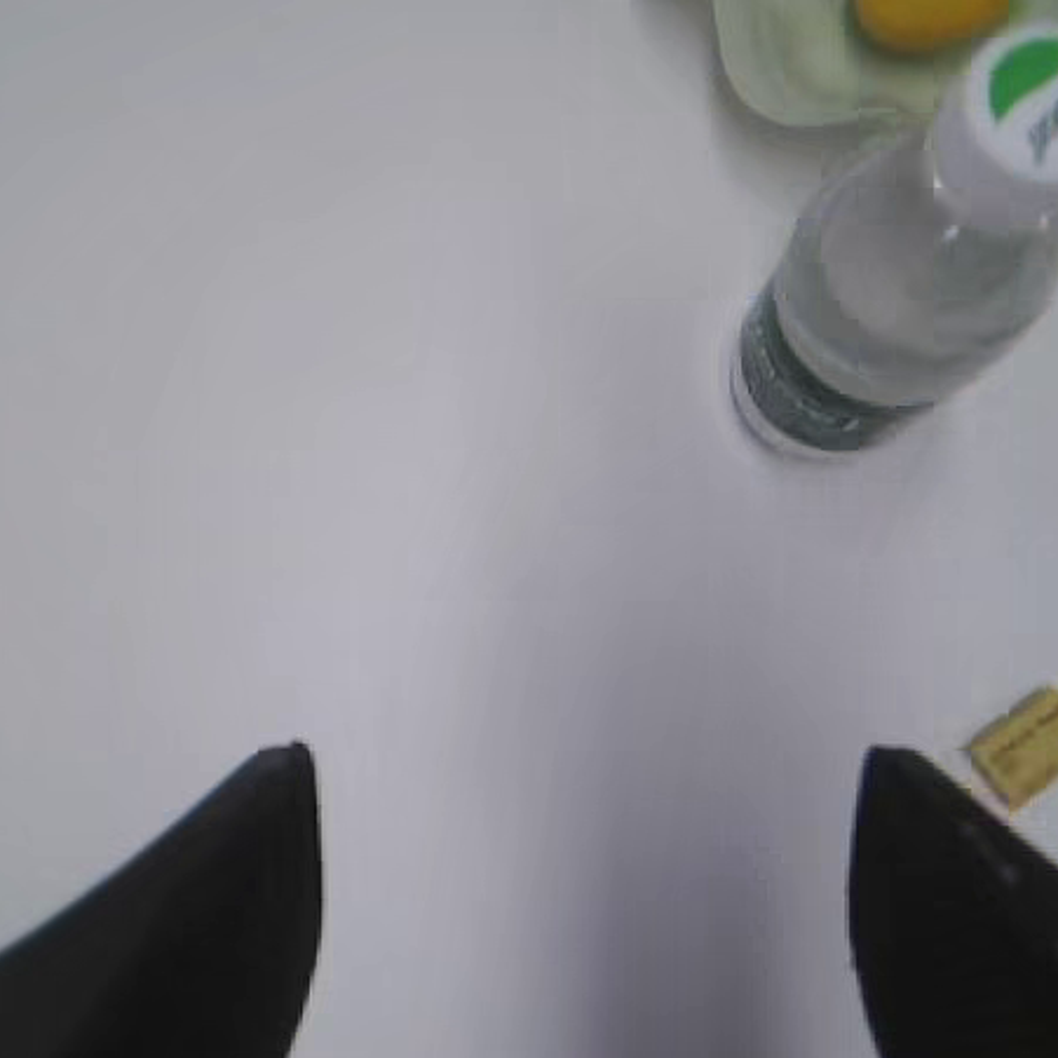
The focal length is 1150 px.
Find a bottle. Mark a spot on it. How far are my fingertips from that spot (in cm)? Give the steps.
Where the fingertips would meet: at (579, 827), depth ~ 12.0 cm
Bottle: at (925, 256), depth ~ 24.5 cm
Forward = object depth - fingertip depth = 24.5 - 12.0 = 12.5 cm
Right of the fingertips ~ 7.5 cm
Down from the fingertips ~ -8.8 cm
Distance = sqrt(forward**2 + right**2 + down**2) = sqrt(12.5**2 + 7.5**2 + (-8.8)**2) = 17.0 cm
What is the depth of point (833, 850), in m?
0.34
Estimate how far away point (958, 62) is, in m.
0.38
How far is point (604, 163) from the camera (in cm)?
37.2
